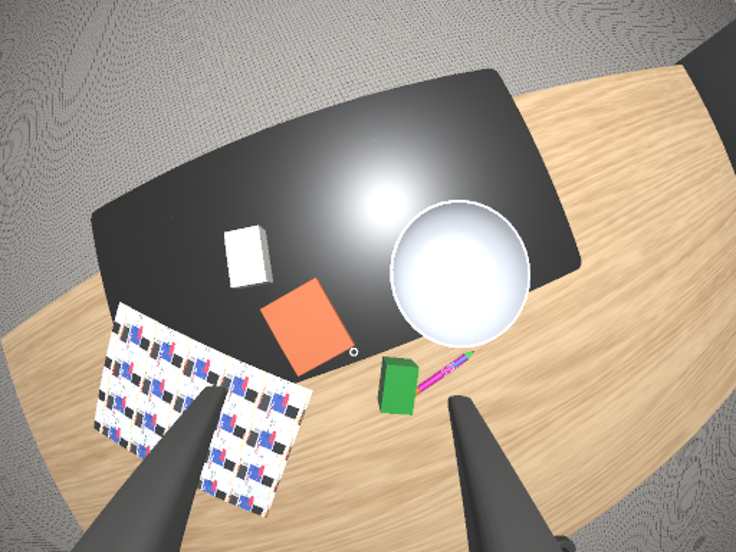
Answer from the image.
camera depth of the box at <308, 327>: 40.0 centimetres
the block at <397, 385> distance from viewpoint: 37.5 centimetres
point <331, 28> distance to camera: 113.5 centimetres
point <624, 63> or point <437, 209> in front: point <437, 209>
camera depth of the pen at <443, 373>: 42.3 centimetres
the bowl at <460, 273> depth: 43.6 centimetres
range to point <35, 135>: 106.0 centimetres
more distant: point <608, 312> or point <345, 91>: point <345, 91>
